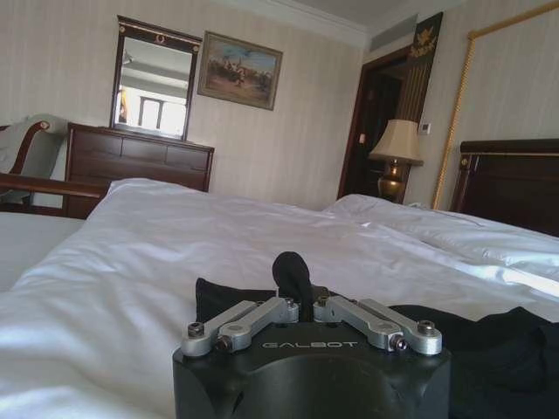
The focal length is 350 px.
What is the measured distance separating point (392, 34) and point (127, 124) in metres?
2.730

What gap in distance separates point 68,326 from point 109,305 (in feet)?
0.180

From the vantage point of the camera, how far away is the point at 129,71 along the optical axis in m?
3.146

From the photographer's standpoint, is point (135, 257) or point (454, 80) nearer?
point (135, 257)

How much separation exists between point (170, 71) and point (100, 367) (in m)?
3.454

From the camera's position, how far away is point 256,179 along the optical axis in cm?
375.7

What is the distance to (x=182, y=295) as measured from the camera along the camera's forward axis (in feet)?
1.376

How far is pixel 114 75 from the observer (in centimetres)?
310.9

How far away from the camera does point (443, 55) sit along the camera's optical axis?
8.968 ft

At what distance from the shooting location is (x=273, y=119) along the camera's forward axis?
3.704 metres

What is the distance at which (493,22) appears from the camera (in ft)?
7.667

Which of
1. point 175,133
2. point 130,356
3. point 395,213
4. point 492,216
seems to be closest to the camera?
point 130,356

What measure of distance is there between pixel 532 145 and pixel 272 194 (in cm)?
244.5

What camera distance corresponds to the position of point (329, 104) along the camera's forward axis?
3876 millimetres

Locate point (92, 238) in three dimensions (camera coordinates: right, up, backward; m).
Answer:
(-0.323, -0.042, -0.586)

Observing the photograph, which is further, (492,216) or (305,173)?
(305,173)

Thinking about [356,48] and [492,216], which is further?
[356,48]

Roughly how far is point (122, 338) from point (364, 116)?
3.928 m

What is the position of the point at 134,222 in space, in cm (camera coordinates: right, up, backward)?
(-34.0, -1.8, -79.8)

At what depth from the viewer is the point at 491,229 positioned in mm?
1135

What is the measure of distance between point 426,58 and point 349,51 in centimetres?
117.7

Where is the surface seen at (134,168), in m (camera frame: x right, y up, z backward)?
(-1.249, 0.394, -2.913)

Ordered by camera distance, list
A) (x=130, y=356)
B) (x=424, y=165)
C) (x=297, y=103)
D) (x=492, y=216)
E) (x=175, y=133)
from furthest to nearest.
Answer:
(x=297, y=103) > (x=175, y=133) > (x=424, y=165) > (x=492, y=216) > (x=130, y=356)
